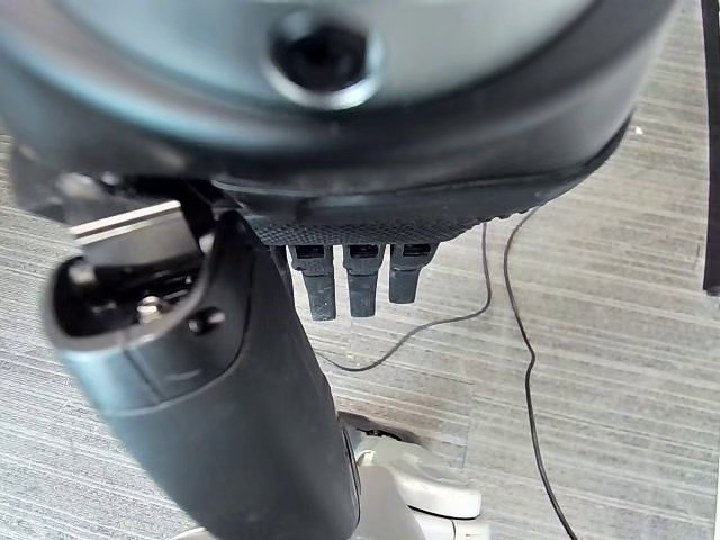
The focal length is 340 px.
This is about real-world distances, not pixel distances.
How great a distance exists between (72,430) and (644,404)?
114.3 centimetres

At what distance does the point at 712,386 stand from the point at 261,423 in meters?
0.978

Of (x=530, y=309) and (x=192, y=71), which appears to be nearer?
(x=192, y=71)

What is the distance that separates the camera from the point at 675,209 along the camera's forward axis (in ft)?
2.433

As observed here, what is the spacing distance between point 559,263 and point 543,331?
0.149 metres

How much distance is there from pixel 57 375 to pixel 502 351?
91.3 centimetres

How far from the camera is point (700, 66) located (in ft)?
2.624

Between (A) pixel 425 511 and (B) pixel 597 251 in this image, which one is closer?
(A) pixel 425 511

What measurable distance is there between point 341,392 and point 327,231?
2.106ft

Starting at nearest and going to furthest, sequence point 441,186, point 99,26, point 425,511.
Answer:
point 99,26 → point 441,186 → point 425,511

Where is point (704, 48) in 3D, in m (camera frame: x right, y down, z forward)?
(0.855, -0.575, 0.809)

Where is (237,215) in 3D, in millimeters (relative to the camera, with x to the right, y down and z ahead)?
(-22, -12, 63)

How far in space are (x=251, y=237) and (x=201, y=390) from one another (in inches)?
1.13

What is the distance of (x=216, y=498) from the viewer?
73mm

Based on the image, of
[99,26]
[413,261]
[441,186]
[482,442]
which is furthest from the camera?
[482,442]

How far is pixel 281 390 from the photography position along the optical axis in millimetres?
71

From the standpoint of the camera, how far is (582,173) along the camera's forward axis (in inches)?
2.56

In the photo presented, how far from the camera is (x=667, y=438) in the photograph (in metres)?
0.663

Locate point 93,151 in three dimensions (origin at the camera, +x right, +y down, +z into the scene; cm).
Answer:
(-3.6, -1.8, 4.7)

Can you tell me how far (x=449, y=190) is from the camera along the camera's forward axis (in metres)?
0.064

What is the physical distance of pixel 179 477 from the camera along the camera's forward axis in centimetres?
6.4

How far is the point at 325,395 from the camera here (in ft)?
0.321

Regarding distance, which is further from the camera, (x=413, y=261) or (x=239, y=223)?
(x=413, y=261)
